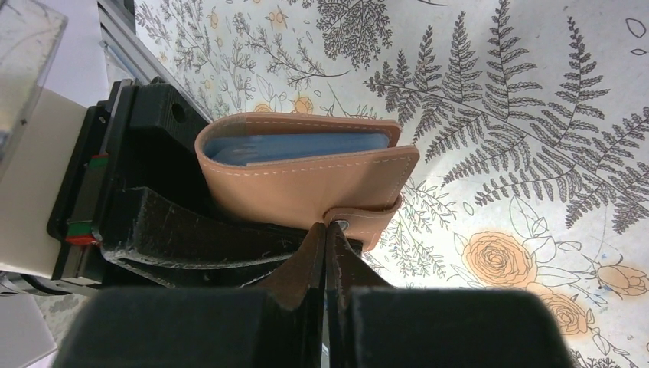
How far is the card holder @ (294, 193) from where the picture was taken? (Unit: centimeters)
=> 11.8
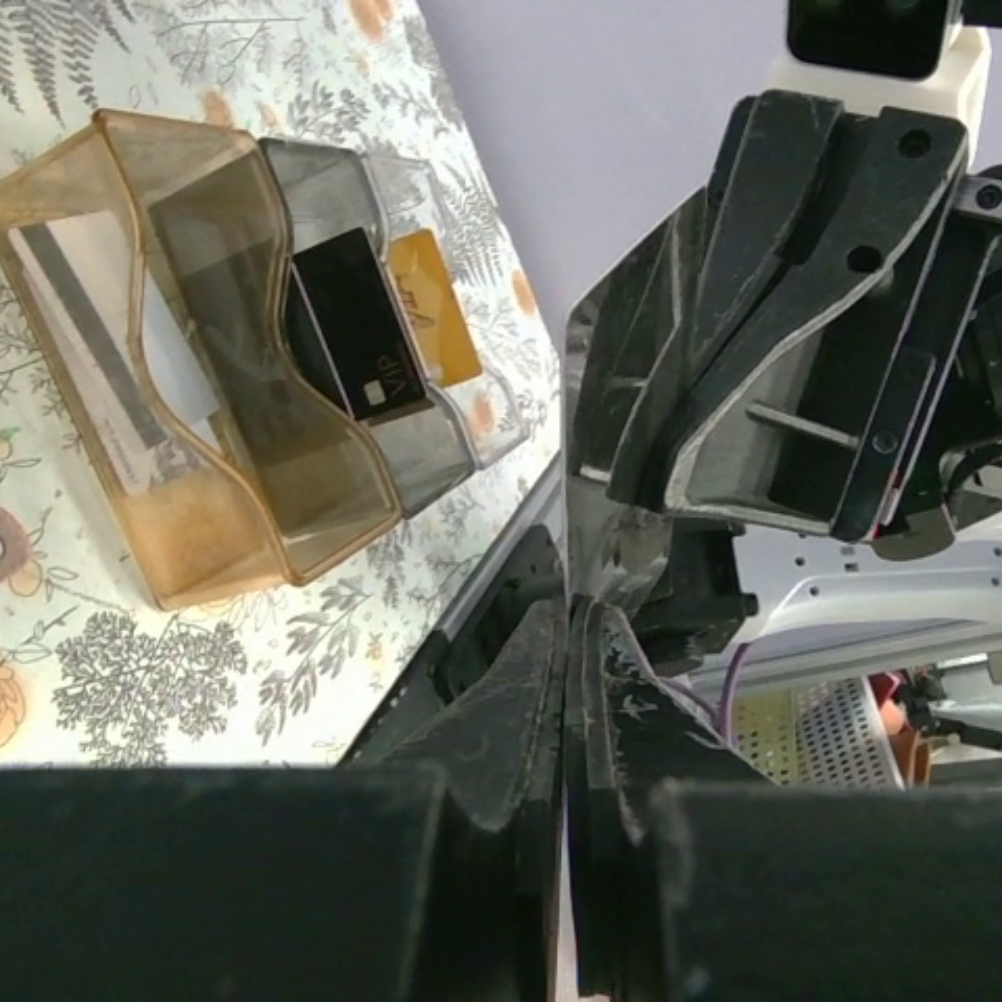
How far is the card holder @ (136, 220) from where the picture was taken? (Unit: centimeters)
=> 27.4
